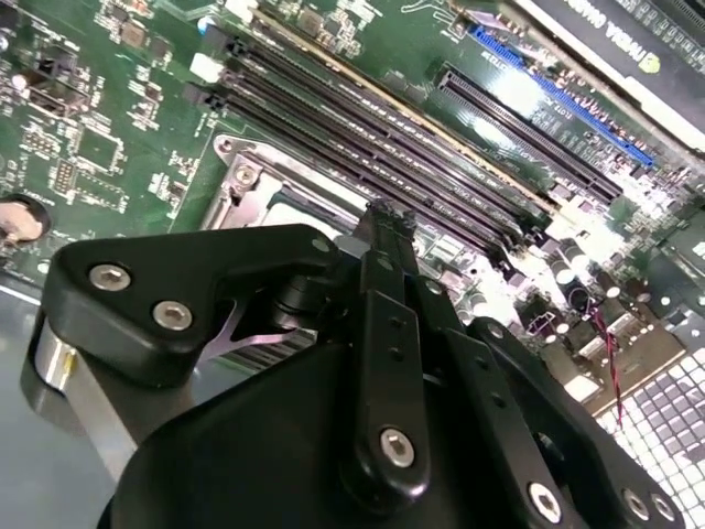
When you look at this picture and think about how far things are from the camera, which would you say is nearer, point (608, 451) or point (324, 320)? Point (608, 451)
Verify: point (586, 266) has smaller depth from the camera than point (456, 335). No
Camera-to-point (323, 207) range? Approximately 7.4 inches
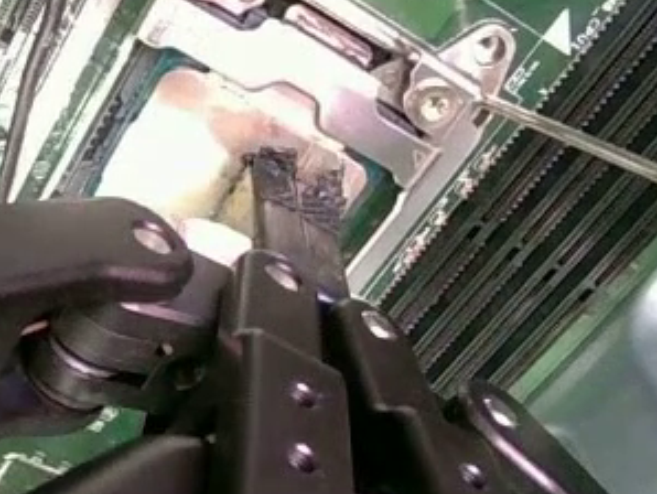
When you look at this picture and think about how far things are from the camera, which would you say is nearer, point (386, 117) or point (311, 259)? Point (311, 259)
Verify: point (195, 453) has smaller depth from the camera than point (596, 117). Yes
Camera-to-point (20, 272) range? Approximately 3.5 inches
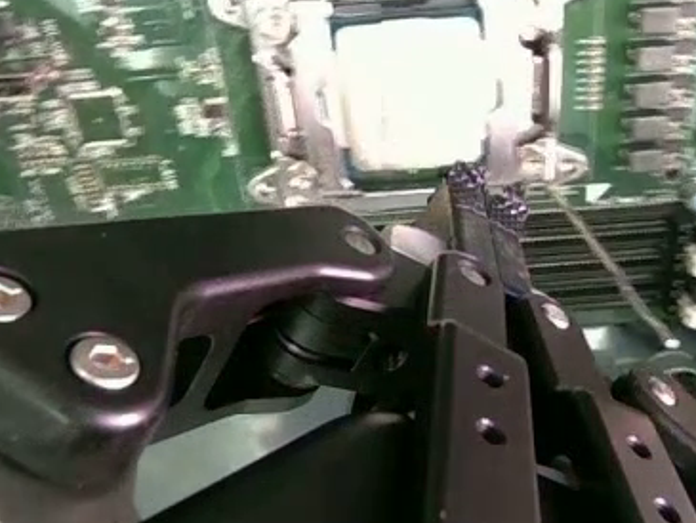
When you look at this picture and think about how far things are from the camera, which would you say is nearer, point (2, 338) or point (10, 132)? Point (2, 338)
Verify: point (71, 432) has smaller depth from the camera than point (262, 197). Yes
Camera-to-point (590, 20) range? Approximately 8.0 inches
